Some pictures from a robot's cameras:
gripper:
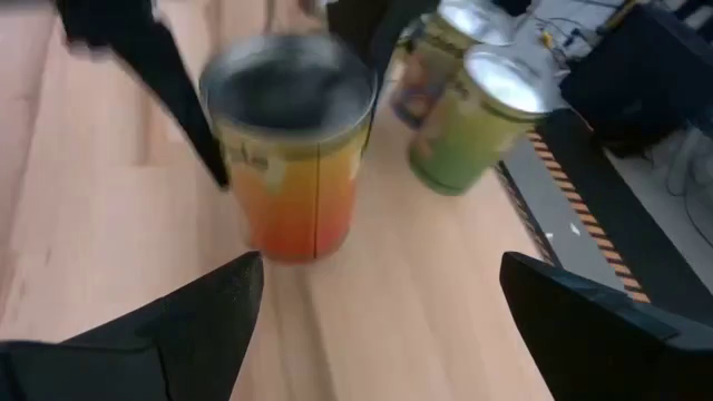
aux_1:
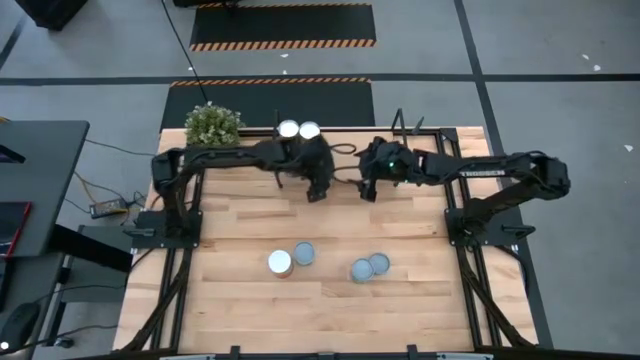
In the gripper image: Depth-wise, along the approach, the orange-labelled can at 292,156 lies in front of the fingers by 4 cm.
